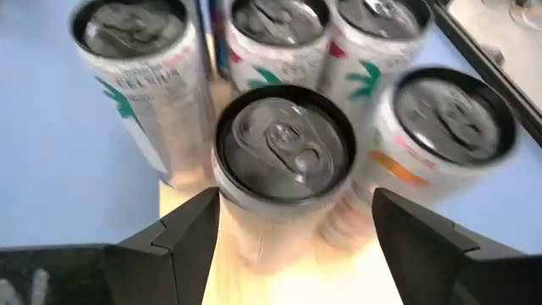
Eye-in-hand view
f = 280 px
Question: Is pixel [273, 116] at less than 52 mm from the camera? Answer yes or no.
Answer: No

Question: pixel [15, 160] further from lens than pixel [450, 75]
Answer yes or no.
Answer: Yes

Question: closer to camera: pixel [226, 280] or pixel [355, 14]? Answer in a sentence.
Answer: Of pixel [226, 280] and pixel [355, 14], the one in front from the camera's view is pixel [355, 14].

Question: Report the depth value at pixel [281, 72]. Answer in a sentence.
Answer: The z-distance from the camera to pixel [281, 72] is 145 mm.

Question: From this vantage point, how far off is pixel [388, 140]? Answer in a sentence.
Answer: From where the picture was taken, pixel [388, 140] is about 123 mm away.

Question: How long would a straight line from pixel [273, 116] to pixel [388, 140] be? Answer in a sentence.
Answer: The segment joining pixel [273, 116] and pixel [388, 140] has a length of 52 mm.

